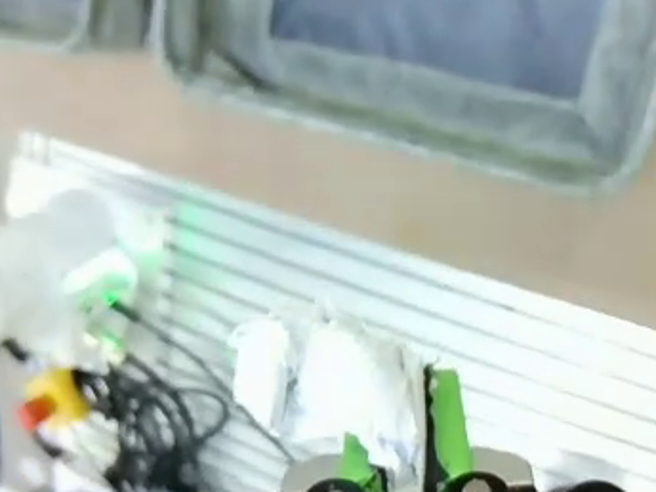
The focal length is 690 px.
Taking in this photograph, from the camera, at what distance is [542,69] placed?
38.1cm

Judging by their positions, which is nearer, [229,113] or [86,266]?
[229,113]

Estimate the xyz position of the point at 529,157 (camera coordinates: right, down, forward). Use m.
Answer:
(0.110, -0.049, 0.371)

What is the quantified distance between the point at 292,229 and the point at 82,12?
12.22 inches

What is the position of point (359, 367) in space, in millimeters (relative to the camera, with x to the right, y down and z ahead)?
(6, 24, 135)

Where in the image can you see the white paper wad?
[315,384]

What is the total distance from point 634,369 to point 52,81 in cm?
55.9

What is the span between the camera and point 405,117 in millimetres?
417

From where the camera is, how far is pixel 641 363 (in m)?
0.56

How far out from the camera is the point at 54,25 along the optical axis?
0.53 metres

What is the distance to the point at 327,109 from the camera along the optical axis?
399 millimetres

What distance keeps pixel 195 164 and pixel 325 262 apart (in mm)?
190

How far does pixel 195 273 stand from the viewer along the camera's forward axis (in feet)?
2.40

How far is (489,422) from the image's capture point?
2.099 ft

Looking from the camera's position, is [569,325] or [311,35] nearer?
[311,35]

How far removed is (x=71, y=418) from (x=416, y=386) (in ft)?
2.65

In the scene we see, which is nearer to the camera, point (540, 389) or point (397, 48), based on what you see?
point (397, 48)

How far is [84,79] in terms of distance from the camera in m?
0.54
